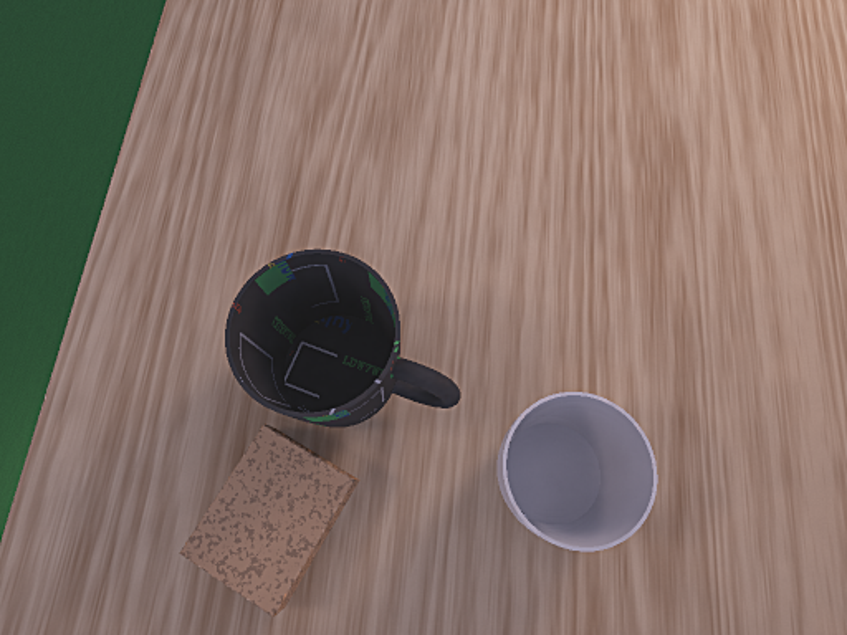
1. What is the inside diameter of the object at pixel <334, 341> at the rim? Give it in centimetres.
approx. 7.0 centimeters
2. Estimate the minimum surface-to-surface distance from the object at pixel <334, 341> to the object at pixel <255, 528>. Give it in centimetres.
approx. 1.1 centimeters
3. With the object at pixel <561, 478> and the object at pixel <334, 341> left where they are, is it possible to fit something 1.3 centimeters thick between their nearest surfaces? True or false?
true
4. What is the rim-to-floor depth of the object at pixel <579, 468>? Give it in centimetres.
approx. 5.5 centimeters
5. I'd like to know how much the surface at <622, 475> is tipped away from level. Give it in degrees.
approx. 83 deg
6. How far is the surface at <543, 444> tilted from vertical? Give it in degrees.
approx. 90 deg
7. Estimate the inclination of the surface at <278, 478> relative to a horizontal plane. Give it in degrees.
approx. 0 deg
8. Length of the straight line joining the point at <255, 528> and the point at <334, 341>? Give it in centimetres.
approx. 10.4 centimeters
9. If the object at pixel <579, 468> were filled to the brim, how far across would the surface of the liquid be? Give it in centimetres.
approx. 6.3 centimeters
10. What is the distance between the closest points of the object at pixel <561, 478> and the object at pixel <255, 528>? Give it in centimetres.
approx. 6.9 centimeters
